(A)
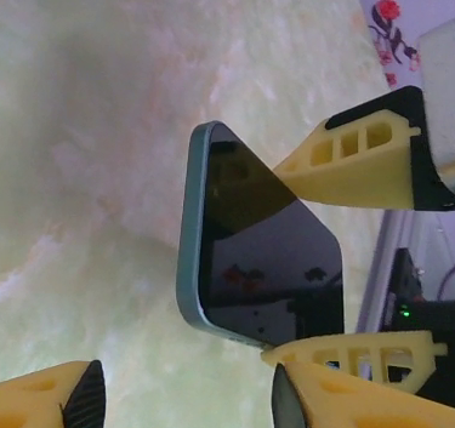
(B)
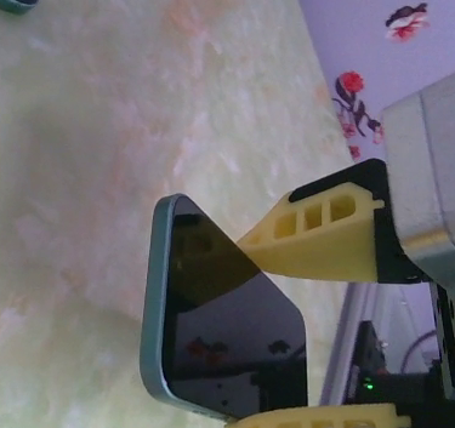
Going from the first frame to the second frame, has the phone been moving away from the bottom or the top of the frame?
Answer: The top.
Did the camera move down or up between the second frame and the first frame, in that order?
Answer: Down.
